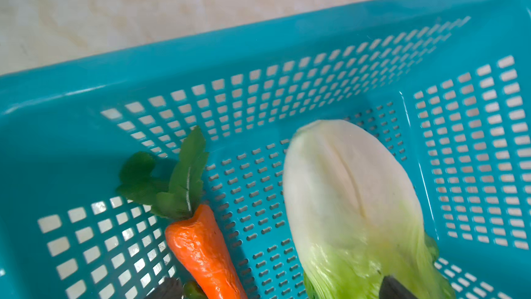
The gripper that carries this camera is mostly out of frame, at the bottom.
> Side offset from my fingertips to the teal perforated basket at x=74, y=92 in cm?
Left 7.9 cm.
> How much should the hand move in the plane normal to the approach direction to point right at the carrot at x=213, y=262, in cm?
Left 4.8 cm, down 4.1 cm.
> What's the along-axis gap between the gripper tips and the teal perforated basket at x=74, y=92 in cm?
Around 2.5 cm.
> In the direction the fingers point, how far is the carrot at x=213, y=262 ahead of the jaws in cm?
Around 5.3 cm.
